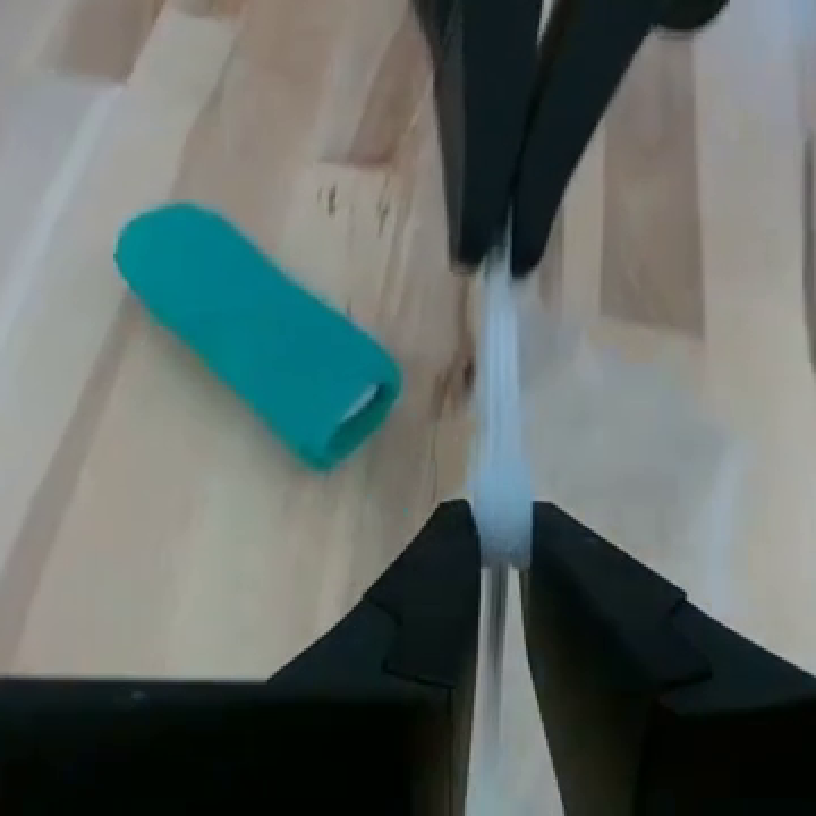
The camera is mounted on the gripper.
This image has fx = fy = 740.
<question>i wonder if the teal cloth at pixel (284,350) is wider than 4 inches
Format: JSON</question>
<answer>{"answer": false}</answer>
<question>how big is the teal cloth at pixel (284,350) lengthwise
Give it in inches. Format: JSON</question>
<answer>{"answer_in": 4}</answer>
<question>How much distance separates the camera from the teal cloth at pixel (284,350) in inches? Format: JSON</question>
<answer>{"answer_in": 9}</answer>
